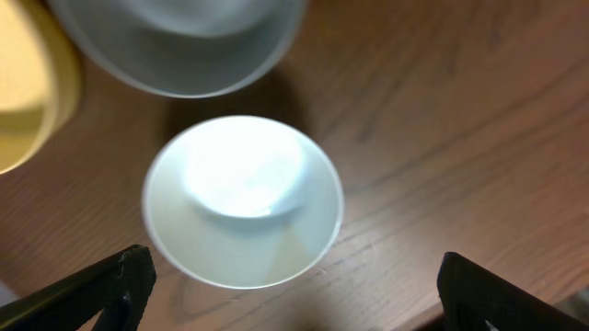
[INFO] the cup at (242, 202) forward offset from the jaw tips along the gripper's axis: 12.4 centimetres.
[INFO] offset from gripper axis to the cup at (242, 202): Left 3.9 centimetres; down 5.1 centimetres.
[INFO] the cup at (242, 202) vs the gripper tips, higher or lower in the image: Higher.
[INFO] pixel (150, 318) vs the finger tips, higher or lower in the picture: Lower.
